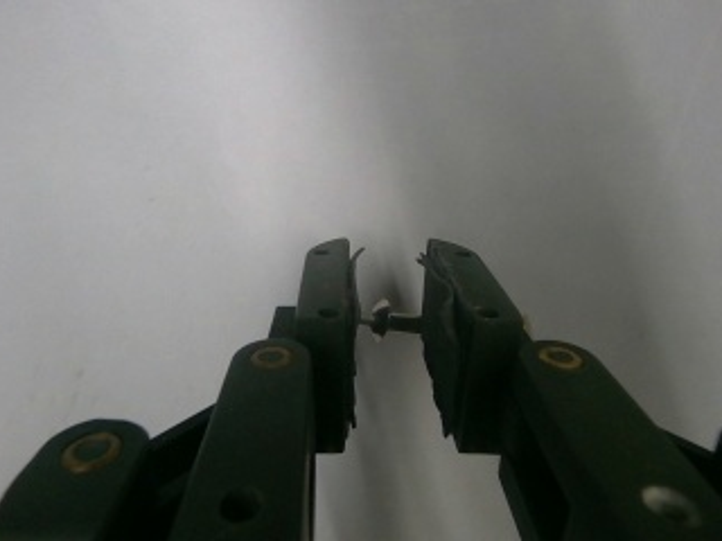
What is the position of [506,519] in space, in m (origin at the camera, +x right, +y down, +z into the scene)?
(0.035, 0.059, 0.117)

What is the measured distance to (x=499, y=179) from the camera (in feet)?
0.40

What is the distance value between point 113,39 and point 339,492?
0.12 m

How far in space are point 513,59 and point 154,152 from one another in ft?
0.30

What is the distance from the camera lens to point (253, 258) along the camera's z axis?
0.390ft

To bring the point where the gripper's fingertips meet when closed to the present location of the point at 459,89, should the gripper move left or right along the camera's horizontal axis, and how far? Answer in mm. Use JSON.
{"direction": "right", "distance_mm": 18}

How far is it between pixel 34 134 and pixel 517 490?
13.1 cm

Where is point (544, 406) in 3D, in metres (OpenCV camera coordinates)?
(0.023, 0.017, 0.062)

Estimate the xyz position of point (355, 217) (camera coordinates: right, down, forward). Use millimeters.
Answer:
(-1, -13, 120)

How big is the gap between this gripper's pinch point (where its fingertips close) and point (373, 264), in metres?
0.01

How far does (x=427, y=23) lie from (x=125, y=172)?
0.274ft

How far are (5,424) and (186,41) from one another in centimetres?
10.4

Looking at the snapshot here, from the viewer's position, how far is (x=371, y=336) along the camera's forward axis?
0.11 m

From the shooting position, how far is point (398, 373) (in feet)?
0.39

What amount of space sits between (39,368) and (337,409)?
85 millimetres

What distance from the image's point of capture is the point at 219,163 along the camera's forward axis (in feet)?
0.39

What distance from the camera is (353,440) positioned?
0.387ft

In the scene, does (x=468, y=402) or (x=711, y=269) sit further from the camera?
(x=711, y=269)

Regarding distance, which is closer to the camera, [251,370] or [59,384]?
[251,370]

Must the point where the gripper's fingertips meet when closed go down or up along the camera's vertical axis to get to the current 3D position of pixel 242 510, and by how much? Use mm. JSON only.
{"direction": "down", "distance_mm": 18}

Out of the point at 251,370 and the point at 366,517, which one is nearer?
the point at 251,370

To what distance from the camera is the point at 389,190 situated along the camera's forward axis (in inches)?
4.73

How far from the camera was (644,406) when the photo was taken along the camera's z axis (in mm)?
119

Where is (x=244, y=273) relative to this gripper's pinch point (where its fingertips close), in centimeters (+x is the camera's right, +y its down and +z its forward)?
(-3.4, -0.6, 0.6)

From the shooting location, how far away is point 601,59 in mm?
123
